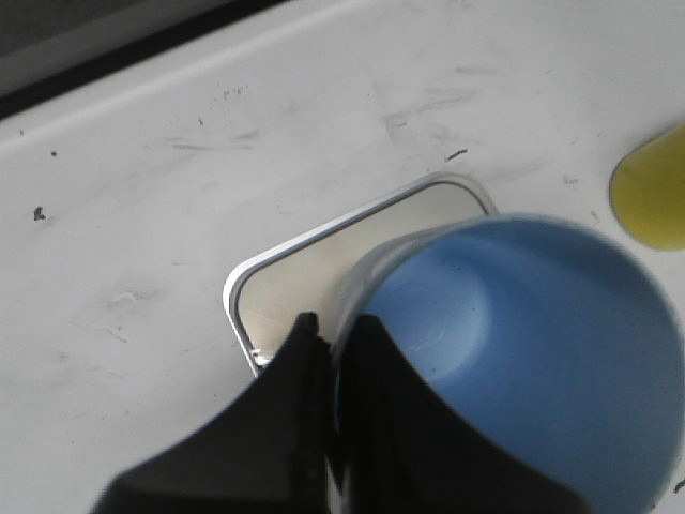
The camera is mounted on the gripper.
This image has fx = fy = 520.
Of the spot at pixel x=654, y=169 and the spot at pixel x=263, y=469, the spot at pixel x=263, y=469 is higher.
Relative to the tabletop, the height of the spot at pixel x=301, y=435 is 8.4 inches.
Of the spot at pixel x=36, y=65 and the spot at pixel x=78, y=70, the spot at pixel x=36, y=65 is higher.
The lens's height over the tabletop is 11.4 inches.
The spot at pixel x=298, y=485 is 9.0 inches above the tabletop.
